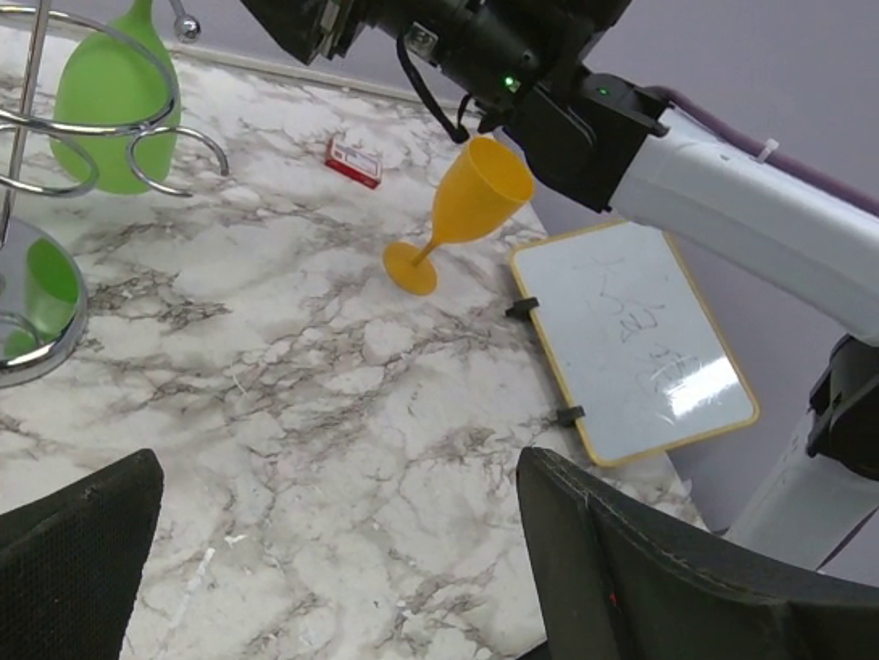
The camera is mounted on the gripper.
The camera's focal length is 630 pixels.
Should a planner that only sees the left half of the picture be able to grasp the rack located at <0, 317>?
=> yes
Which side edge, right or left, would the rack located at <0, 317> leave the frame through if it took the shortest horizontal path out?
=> left
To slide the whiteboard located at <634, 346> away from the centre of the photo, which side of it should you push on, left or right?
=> left
